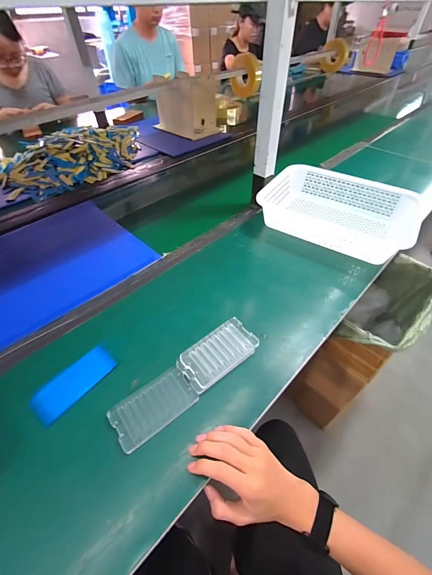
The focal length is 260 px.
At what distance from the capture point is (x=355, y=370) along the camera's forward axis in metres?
0.74

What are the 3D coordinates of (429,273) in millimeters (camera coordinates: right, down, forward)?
(641, -42, 796)

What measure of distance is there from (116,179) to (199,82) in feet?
2.11

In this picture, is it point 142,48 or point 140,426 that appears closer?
point 140,426

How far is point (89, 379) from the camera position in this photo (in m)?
0.42

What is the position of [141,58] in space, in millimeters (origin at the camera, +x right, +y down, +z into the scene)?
(-482, -1479, 1703)

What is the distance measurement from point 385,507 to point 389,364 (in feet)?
1.87

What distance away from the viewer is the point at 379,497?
928 millimetres

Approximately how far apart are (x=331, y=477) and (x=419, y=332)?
2.298 ft

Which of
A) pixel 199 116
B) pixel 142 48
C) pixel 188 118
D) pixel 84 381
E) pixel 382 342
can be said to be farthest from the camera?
pixel 142 48

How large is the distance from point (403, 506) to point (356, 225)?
975 millimetres

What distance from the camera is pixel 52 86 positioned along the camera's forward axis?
4.379ft

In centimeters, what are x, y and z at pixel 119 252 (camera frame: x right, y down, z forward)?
(-25.5, -9.1, 69.5)

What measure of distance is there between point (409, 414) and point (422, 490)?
0.28 m

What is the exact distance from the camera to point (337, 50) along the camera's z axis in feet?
5.97

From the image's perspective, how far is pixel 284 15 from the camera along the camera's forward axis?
48.9 centimetres

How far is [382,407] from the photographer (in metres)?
1.25

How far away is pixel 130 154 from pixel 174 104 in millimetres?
340

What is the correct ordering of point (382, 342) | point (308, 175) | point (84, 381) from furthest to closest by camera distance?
point (308, 175) → point (382, 342) → point (84, 381)

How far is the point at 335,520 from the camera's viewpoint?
0.34 m

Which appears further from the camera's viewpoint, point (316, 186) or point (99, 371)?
point (316, 186)

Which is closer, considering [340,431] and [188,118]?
[340,431]

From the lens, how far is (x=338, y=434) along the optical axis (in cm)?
100.8
